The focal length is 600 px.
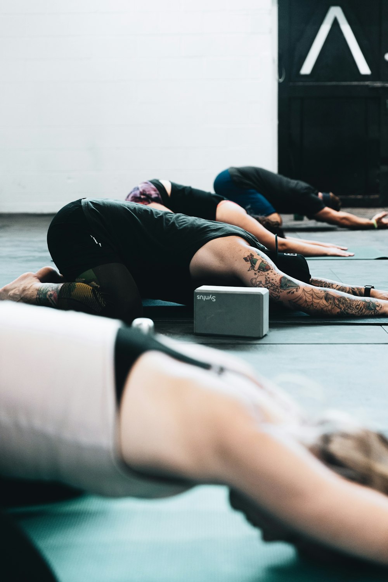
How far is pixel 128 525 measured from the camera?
1101 millimetres

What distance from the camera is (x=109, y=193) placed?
7059mm

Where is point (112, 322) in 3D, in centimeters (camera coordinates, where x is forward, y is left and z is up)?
(96, 13, -5)

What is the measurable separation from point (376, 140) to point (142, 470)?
670cm

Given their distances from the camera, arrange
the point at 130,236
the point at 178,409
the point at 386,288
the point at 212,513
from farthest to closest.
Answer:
the point at 386,288 > the point at 130,236 > the point at 212,513 > the point at 178,409

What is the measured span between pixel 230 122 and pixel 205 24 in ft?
3.53

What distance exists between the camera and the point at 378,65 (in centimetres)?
675

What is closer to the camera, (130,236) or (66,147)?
(130,236)

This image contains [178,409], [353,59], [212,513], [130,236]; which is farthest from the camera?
[353,59]

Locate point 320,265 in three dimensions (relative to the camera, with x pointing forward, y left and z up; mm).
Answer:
(3885, -812, 163)

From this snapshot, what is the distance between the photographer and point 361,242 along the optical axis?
488 cm

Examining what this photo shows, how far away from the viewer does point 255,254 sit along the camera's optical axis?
8.13ft

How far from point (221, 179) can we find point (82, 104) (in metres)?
2.96

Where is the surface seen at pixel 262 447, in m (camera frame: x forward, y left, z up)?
(0.81, -0.09, -0.21)

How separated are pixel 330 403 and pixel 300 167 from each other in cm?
567

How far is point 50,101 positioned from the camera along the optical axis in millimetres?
6914

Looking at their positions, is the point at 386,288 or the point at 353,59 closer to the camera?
the point at 386,288

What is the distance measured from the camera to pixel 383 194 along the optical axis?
23.0ft

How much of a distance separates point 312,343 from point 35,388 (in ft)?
5.13

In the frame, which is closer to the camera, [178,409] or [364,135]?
[178,409]

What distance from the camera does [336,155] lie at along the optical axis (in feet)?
22.8

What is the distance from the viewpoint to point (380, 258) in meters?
4.03

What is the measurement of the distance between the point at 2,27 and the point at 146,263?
18.0 feet
